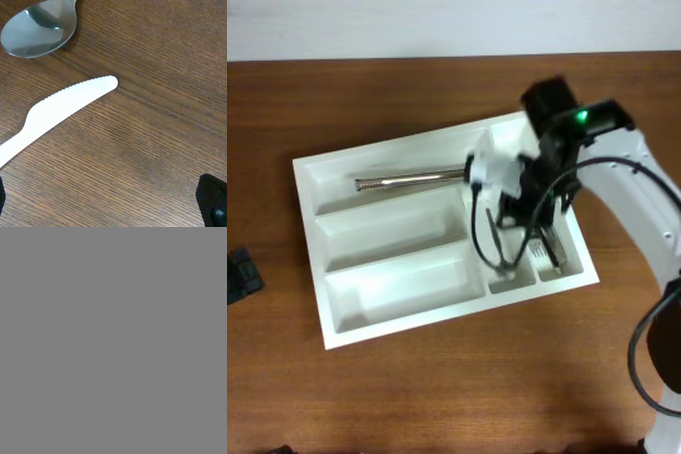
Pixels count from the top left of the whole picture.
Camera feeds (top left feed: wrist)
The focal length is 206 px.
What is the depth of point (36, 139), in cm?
16.0
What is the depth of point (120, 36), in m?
0.164
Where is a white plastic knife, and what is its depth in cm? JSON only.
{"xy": [26, 135], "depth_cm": 15.9}
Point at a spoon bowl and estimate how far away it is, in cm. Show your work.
Location: (38, 31)
Edges: (2, 28), (75, 28)
Size in the image = 75 - 2 = 73 px
True size ≈ 5.7 cm
Distance from the camera = focal length × true size / size in the image = 206 × 5.7 / 73 = 16.1 cm
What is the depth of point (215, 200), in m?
0.080
